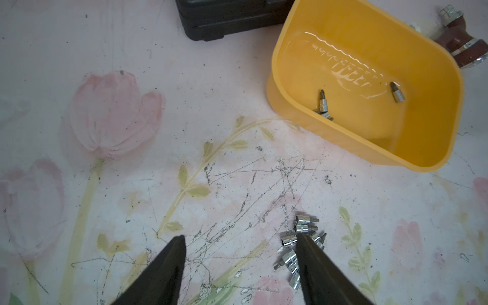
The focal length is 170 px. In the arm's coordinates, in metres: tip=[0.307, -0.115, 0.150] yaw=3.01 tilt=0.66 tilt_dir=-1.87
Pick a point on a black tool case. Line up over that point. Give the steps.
Black tool case: at (211, 18)
Where the gripper would land: (227, 208)
Error right in the image ≈ -0.025 m
Error up in the image ≈ 0.216 m
Image right, in the arm's axes = (cos(yaw), sin(yaw)) = (cos(3.01), sin(3.01)) = (-0.991, 0.131)
Image up, in the arm's axes = (-sin(yaw), cos(yaw)) = (-0.131, -0.991)
Move = error right × image right + error up × image up = -0.025 × (-0.991, 0.131) + 0.216 × (-0.131, -0.991) = (-0.004, -0.217) m
Target = tip + move = (0.307, -0.115) + (-0.004, -0.217) = (0.303, -0.332) m
Distance to move = √((-0.004)² + (-0.217)²) = 0.217 m
Lined up before moving (within 0.02 m)? 0.217 ≥ 0.02, so no
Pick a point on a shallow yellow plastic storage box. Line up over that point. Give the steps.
Shallow yellow plastic storage box: at (344, 50)
Where the gripper would land: (227, 208)
Error right in the image ≈ 0.180 m
Error up in the image ≈ 0.224 m
Image right, in the arm's axes = (cos(yaw), sin(yaw)) = (cos(3.01), sin(3.01)) = (-0.991, 0.131)
Image up, in the arm's axes = (-sin(yaw), cos(yaw)) = (-0.131, -0.991)
Move = error right × image right + error up × image up = 0.180 × (-0.991, 0.131) + 0.224 × (-0.131, -0.991) = (-0.208, -0.198) m
Target = tip + move = (0.307, -0.115) + (-0.208, -0.198) = (0.099, -0.313) m
Distance to move = √((-0.208)² + (-0.198)²) = 0.287 m
Lined up before moving (within 0.02 m)? 0.287 ≥ 0.02, so no
